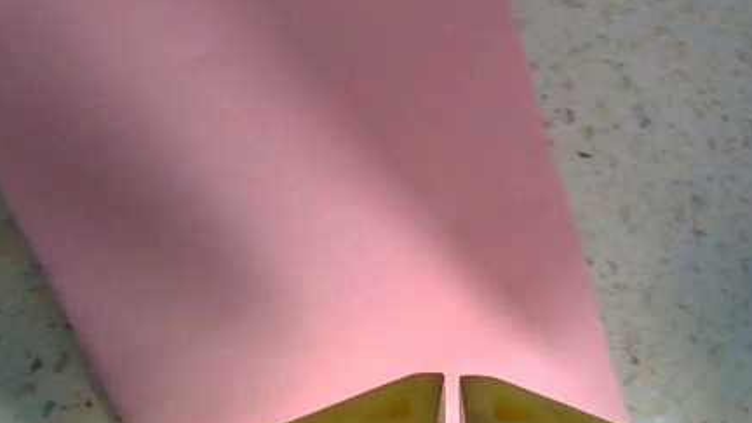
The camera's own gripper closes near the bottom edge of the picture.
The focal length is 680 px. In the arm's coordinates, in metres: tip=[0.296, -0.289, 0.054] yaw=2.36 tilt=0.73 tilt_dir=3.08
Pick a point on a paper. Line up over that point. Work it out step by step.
Paper: pixel (286, 148)
Going straight down, the gripper lands at: (334, 342)
Error right in the image ≈ -0.010 m
Error up in the image ≈ 0.037 m
Image right, in the arm's axes = (cos(yaw), sin(yaw)) = (cos(2.36), sin(2.36)) = (-0.710, 0.704)
Image up, in the arm's axes = (-sin(yaw), cos(yaw)) = (-0.704, -0.710)
Move = error right × image right + error up × image up = -0.010 × (-0.710, 0.704) + 0.037 × (-0.704, -0.710) = (-0.019, -0.033) m
New position = tip + move = (0.296, -0.289) + (-0.019, -0.033) = (0.277, -0.322) m
Distance to move = √((-0.019)² + (-0.033)²) = 0.038 m
Lined up before the move (within 0.02 m)? 0.038 ≥ 0.02, so no
